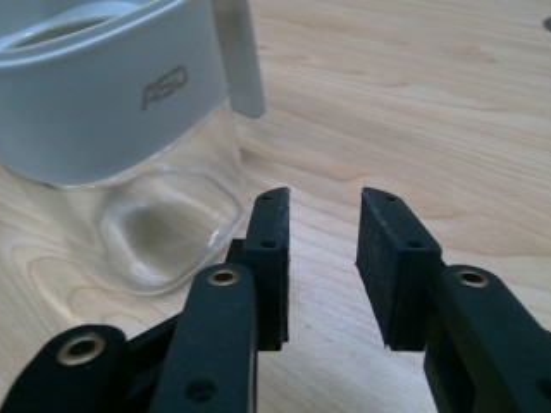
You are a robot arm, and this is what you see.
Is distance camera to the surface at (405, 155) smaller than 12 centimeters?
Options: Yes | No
No

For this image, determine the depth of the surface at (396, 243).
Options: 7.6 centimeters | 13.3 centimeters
7.6 centimeters

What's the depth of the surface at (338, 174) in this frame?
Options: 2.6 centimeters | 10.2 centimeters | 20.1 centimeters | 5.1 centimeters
20.1 centimeters

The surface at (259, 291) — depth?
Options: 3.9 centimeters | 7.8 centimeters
7.8 centimeters

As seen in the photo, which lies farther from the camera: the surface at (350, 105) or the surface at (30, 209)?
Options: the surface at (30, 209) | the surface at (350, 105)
the surface at (350, 105)

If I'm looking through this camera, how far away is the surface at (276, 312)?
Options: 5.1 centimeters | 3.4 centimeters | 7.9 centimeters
7.9 centimeters

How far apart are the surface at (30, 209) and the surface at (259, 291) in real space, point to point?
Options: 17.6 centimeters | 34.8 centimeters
17.6 centimeters

